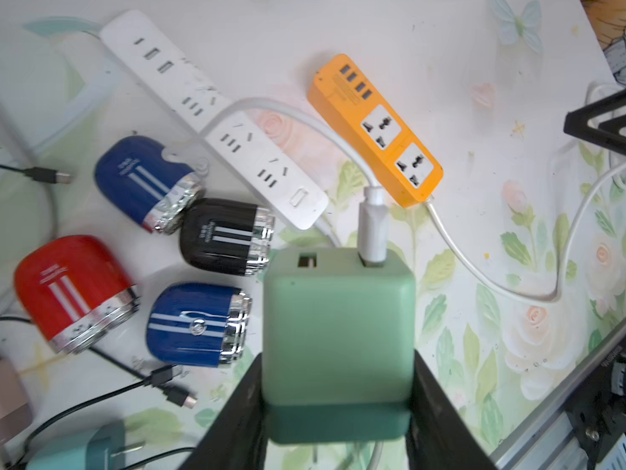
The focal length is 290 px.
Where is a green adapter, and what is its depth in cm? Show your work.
Position in the image: (337, 306)
Edges: (263, 344), (414, 347)
Size in the image = sqrt((414 - 263)^2 + (347 - 344)^2) = 151 px
True size ≈ 4.1 cm
Distance from the camera = focal length * true size / size in the image = 290 * 4.1 / 151 = 7.9 cm
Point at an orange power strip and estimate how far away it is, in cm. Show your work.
Position in the image: (343, 94)
Edges: (320, 69), (429, 196)
Size in the image = sqrt((429 - 320)^2 + (196 - 69)^2) = 167 px
True size ≈ 15.8 cm
Distance from the camera = focal length * true size / size in the image = 290 * 15.8 / 167 = 27.4 cm
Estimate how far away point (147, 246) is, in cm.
23.3
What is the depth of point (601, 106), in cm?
21.7
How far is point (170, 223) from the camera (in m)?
0.216
